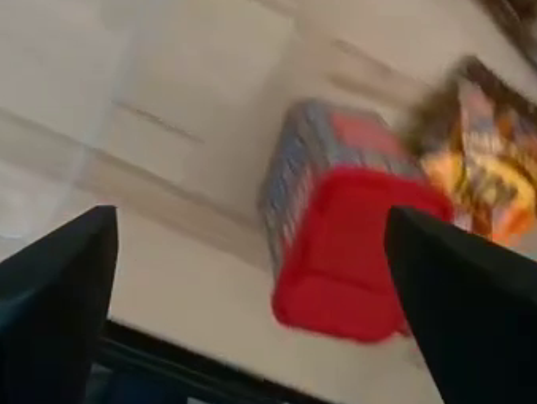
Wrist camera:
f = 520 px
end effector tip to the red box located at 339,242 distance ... 7.5 cm
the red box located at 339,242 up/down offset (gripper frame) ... down 4.0 cm
